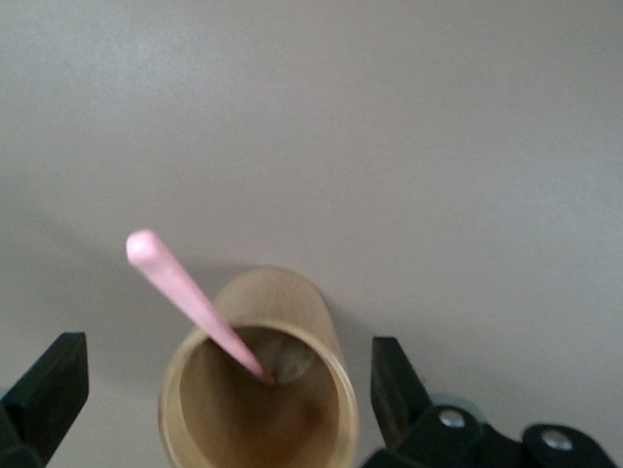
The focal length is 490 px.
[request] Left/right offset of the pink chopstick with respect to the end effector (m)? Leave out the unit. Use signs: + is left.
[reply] 0.018
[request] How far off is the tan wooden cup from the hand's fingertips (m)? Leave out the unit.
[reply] 0.110
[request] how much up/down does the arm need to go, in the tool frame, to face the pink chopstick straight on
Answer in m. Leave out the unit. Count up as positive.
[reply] 0.044
